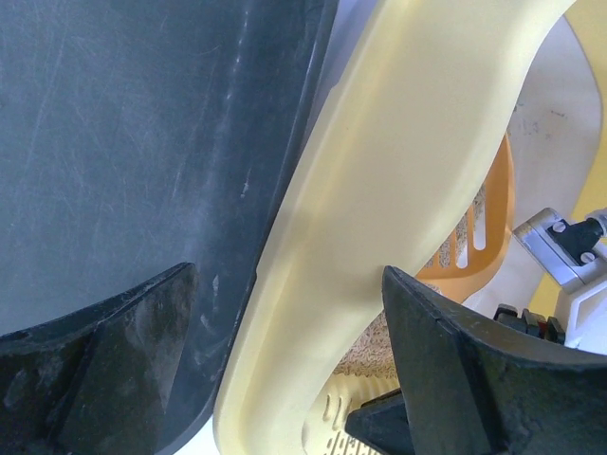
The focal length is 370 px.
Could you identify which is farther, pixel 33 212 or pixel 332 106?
pixel 33 212

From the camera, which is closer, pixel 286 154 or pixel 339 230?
pixel 339 230

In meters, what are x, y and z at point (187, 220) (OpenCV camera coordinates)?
(-0.071, -0.006, 0.230)

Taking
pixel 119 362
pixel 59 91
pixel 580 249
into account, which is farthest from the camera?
pixel 580 249

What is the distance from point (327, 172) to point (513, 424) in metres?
0.099

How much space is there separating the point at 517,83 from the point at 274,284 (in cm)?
12.6

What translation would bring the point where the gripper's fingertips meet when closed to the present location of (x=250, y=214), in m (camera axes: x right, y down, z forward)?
(-0.031, -0.028, 0.065)

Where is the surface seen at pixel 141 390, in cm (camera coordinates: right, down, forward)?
(-3.4, 3.4, 7.7)

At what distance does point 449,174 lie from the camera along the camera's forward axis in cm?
14.7

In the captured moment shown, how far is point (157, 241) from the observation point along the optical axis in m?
0.224

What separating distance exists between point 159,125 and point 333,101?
114 millimetres

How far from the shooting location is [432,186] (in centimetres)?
14.8

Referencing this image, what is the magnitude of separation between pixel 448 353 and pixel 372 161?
0.248ft

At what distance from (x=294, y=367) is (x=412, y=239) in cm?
7.5

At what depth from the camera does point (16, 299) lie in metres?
0.195

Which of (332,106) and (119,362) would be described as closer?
(119,362)

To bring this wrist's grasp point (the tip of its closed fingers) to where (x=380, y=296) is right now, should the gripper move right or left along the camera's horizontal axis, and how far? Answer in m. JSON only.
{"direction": "right", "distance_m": 0.031}

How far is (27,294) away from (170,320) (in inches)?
5.78

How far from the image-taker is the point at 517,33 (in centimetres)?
14.1

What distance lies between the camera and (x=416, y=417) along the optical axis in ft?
0.384

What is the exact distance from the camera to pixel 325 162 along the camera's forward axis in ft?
0.470

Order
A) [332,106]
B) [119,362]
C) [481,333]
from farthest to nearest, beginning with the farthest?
[332,106] > [481,333] > [119,362]

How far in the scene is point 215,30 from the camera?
0.206 metres

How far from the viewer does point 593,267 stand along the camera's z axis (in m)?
0.197

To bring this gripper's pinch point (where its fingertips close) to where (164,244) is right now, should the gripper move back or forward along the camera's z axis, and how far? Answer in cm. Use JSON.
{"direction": "forward", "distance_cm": 7.7}

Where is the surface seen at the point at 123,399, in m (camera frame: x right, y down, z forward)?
(-0.033, 0.031, 0.067)

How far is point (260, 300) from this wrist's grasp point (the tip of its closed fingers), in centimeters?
2.3
